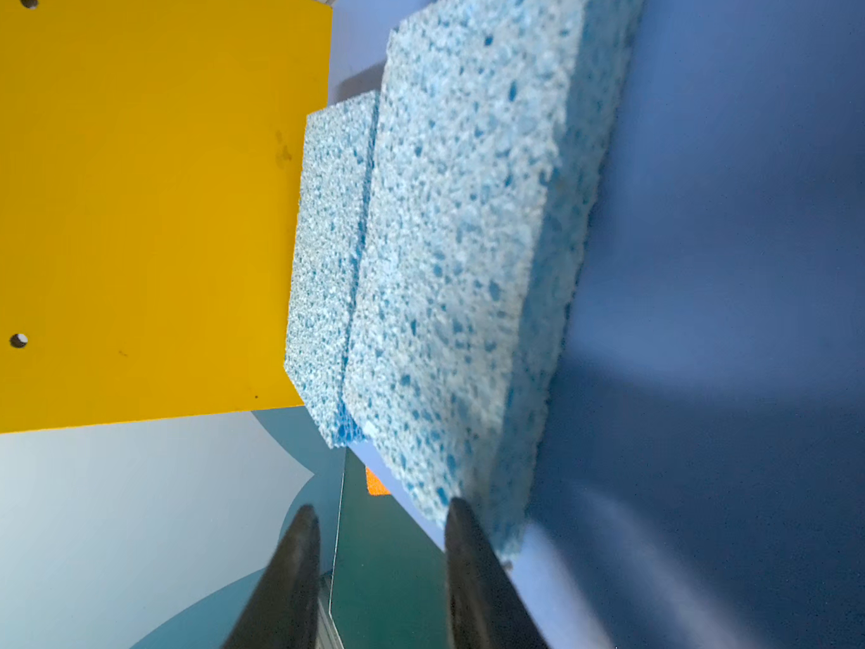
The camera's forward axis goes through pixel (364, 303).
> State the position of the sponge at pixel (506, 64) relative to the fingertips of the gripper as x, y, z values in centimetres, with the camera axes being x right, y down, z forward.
2.7, -9.0, -1.0
